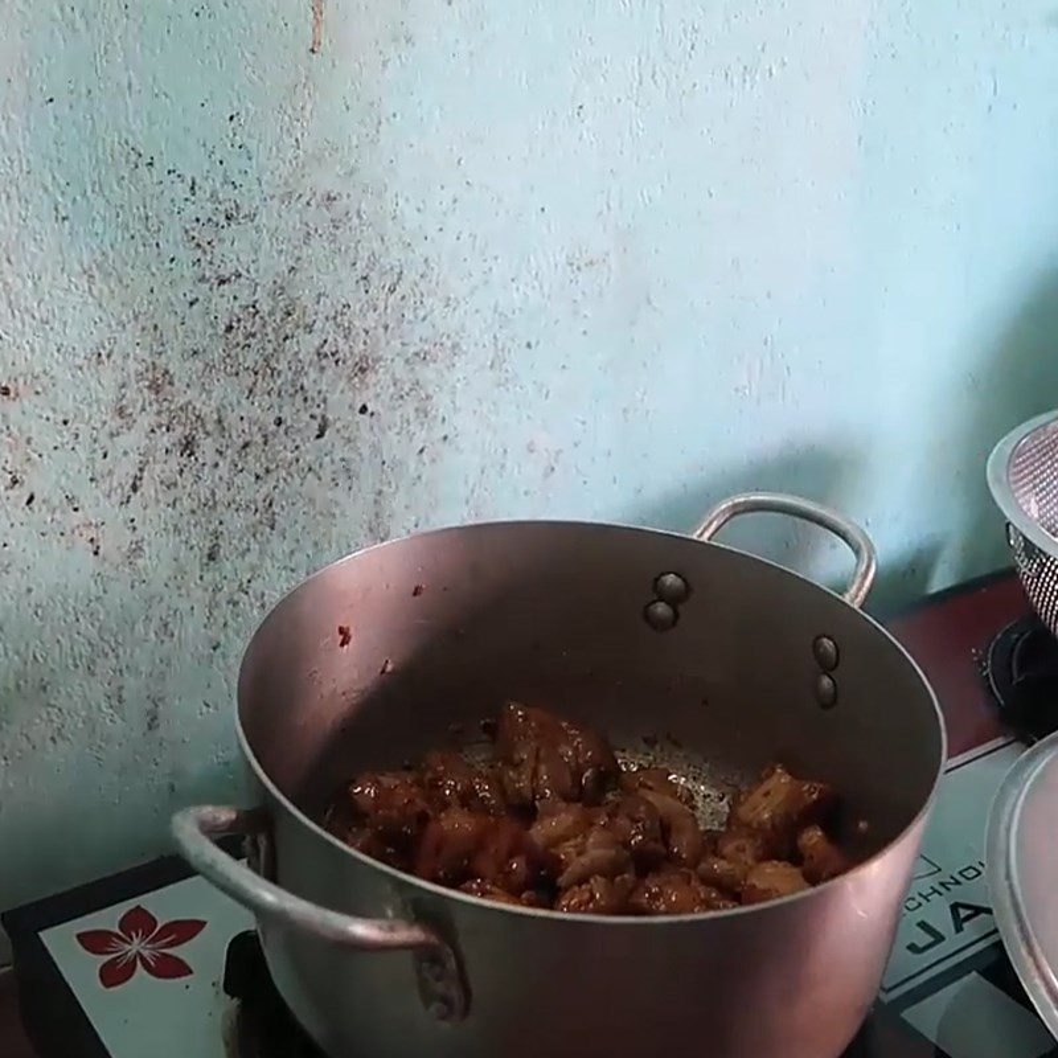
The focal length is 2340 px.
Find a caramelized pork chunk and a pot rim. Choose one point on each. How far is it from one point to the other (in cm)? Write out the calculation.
Caramelized pork chunk: pixel (552, 758), depth ≈ 81.0 cm
Pot rim: pixel (542, 910), depth ≈ 64.3 cm
Gap across the image ≈ 2.6 cm
Depth gap = 81.0 - 64.3 = 16.7 cm
Distance = sqrt(gap across the image^2 + depth gap^2) = sqrt(2.6^2 + 16.7^2) = 16.9 cm
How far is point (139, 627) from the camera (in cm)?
78.8
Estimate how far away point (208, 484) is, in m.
0.781
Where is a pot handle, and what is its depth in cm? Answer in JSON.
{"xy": [314, 915], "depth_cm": 62.9}
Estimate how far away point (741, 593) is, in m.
0.822
